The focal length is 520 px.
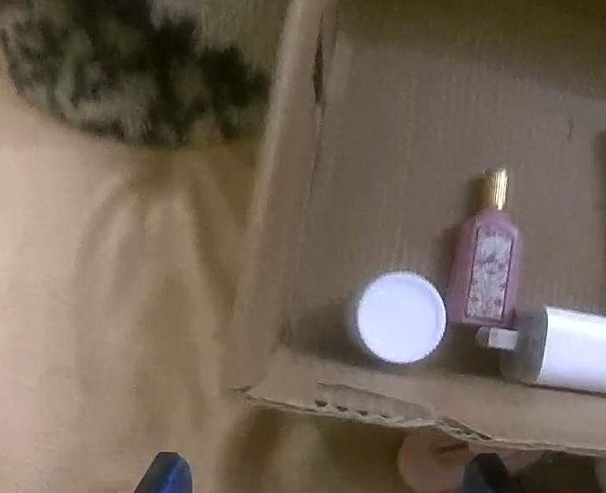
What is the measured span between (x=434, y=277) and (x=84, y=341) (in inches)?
5.29

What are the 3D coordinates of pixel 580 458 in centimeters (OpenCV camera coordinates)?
(10.6, 7.8, 16.5)

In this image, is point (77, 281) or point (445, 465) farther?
point (77, 281)

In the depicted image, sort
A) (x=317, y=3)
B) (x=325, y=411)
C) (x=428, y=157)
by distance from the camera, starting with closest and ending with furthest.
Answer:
1. (x=325, y=411)
2. (x=317, y=3)
3. (x=428, y=157)

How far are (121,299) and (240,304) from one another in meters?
0.112

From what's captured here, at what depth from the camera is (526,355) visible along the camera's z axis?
0.160m

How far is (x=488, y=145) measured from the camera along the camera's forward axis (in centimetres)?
19.9

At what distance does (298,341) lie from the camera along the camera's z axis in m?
0.184

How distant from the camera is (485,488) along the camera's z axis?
93mm

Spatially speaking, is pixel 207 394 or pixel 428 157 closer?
pixel 207 394

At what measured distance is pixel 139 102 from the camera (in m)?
0.213

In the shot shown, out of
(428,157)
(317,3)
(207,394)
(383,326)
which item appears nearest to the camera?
(317,3)

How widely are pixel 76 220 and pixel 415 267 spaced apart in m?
0.138

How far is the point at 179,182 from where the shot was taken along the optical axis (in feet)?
0.688

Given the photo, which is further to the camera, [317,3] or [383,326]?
[383,326]

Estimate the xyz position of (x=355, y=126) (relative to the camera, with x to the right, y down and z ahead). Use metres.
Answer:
(0.020, -0.048, 0.201)

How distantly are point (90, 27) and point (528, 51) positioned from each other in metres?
0.190

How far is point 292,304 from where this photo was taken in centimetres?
18.8

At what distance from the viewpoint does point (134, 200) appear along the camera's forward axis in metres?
0.205

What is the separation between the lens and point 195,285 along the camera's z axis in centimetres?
19.0

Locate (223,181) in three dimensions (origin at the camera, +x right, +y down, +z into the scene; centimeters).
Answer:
(-3.2, -2.7, 21.0)

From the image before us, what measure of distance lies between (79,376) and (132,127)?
10.8cm
